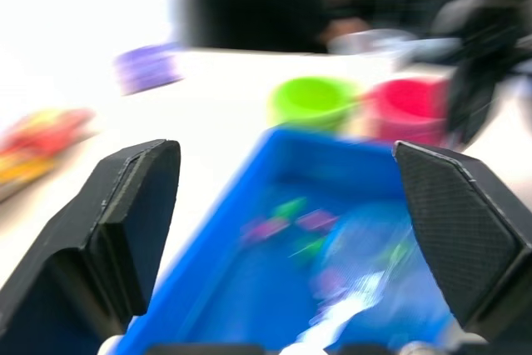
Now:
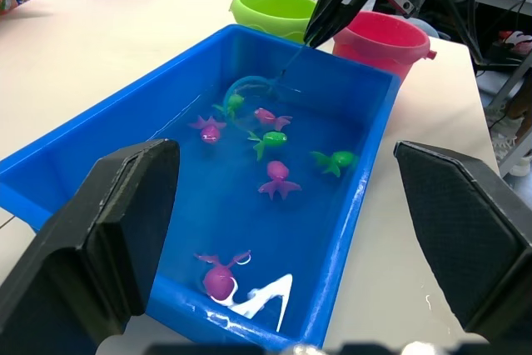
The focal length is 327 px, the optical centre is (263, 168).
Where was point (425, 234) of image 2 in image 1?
on the gripper
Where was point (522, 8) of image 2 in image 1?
out of view
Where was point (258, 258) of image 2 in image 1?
out of view
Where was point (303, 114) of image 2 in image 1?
[364, 200]
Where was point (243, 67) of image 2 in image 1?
[297, 162]
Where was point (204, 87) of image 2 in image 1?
[266, 193]
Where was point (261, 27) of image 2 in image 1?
[307, 123]
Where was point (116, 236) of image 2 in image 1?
on the gripper
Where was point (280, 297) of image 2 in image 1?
out of view
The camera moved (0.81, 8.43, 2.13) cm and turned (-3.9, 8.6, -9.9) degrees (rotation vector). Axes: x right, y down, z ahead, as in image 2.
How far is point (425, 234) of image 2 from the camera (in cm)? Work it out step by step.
In image 1: it moves with the camera, so can't triangulate
Depth by eye ≈ 8.3 cm
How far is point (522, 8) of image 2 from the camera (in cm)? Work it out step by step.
In image 1: out of view, so can't triangulate
Depth by eye ≈ 100.5 cm
